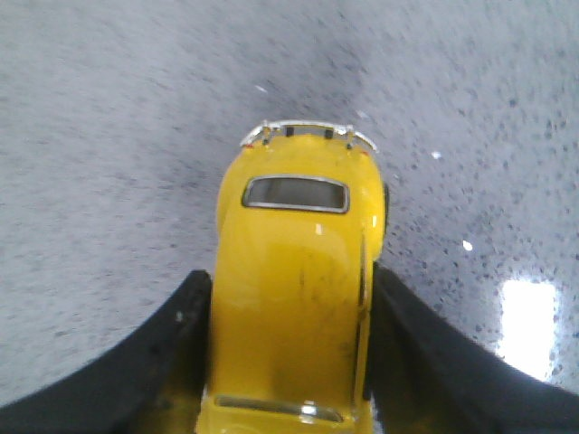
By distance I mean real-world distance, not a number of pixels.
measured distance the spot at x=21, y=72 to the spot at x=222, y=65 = 11.4 centimeters
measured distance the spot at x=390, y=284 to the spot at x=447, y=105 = 11.5 centimeters
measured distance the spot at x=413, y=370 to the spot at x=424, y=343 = 0.5 centimeters
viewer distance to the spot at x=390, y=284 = 10.4 centimeters
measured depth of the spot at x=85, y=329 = 22.0 centimeters
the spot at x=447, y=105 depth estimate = 19.2 centimeters
